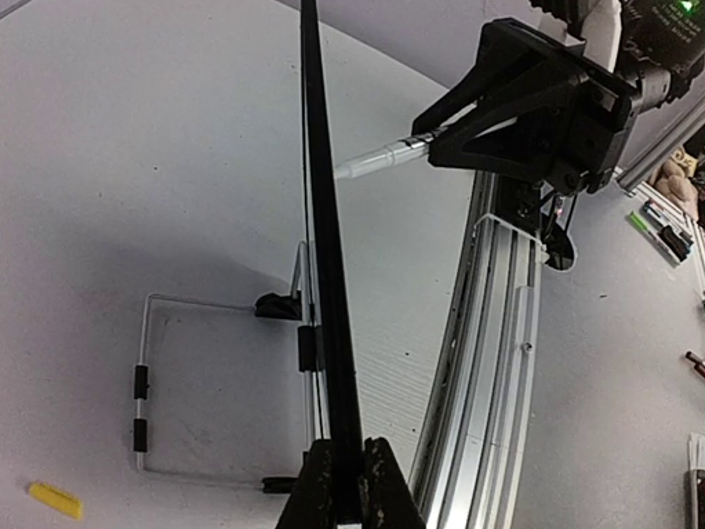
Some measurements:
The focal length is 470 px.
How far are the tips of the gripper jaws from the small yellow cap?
The fingertips are 314 mm from the small yellow cap.
